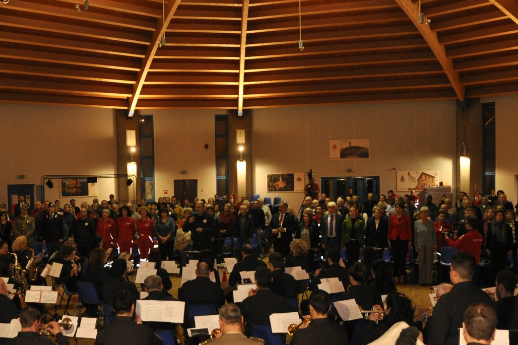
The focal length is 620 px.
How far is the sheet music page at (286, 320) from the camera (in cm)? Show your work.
Endpoints: (270, 323), (301, 321)
Actual size ≈ 29.6 cm
Size in pixels = √((301 - 270)² + (323 - 321)²) = 31 px
Distance = focal length × actual size / size in pixels = 620 × 29.6 / 31 = 592.0 cm
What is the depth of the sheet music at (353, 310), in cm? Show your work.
Endpoints: (338, 315), (368, 311)
Actual size ≈ 30.4 cm
Size in pixels = √((368 - 338)² + (315 - 311)²) = 30 px
Distance = focal length × actual size / size in pixels = 620 × 30.4 / 30 = 628.3 cm
